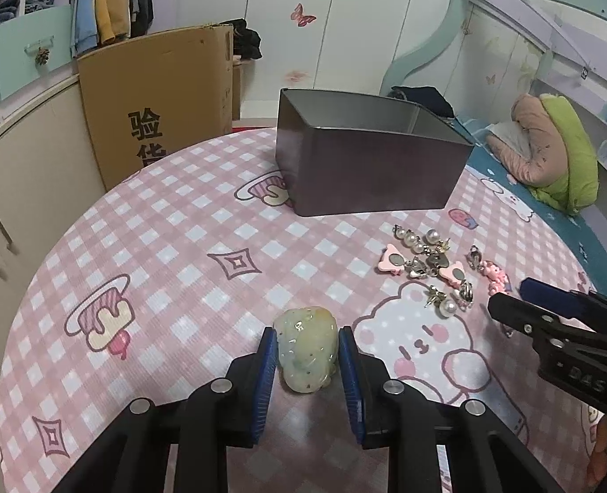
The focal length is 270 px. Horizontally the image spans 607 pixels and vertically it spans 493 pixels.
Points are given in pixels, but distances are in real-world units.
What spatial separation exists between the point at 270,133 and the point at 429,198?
0.19m

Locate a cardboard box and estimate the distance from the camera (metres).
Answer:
(158, 103), 0.627 metres

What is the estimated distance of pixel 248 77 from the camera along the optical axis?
1.24m

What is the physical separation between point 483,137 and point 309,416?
5.762ft

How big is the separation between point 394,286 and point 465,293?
51 millimetres

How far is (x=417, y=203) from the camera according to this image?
21.6 cm

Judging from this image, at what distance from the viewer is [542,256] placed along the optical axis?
210 mm

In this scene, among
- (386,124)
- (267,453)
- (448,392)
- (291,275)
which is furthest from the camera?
(386,124)

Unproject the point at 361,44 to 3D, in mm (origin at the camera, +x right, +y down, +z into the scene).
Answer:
(297, -1087, 1150)

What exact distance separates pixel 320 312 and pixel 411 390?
2.58 inches

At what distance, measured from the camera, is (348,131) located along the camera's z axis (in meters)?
0.15

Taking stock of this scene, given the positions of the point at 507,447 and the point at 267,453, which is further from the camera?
the point at 267,453

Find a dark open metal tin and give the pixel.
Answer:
(371, 174)

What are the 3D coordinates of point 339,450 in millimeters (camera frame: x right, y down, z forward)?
(15, 89, 96)

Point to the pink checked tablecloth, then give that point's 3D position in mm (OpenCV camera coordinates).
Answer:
(185, 253), at (-75, 4, 162)

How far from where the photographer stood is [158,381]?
10.7 cm

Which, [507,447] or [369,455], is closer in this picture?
[507,447]

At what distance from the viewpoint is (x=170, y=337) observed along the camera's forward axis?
0.406 feet

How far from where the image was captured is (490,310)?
0.485 feet

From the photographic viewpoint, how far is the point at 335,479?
86mm

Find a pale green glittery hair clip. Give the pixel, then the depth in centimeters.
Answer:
(307, 354), 11.4 centimeters
